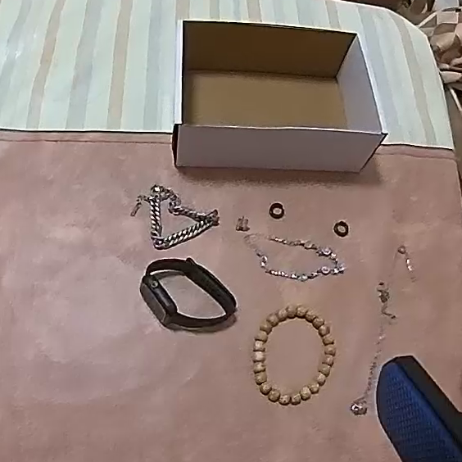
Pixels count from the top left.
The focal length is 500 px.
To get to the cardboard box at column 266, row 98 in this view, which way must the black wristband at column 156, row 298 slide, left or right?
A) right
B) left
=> A)
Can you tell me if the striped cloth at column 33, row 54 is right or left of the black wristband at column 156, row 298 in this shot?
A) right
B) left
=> B)
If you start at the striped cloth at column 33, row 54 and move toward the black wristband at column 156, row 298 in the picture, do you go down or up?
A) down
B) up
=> A)
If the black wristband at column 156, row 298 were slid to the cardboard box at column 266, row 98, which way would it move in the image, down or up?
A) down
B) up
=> B)
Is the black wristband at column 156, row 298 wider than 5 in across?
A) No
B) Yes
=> A)
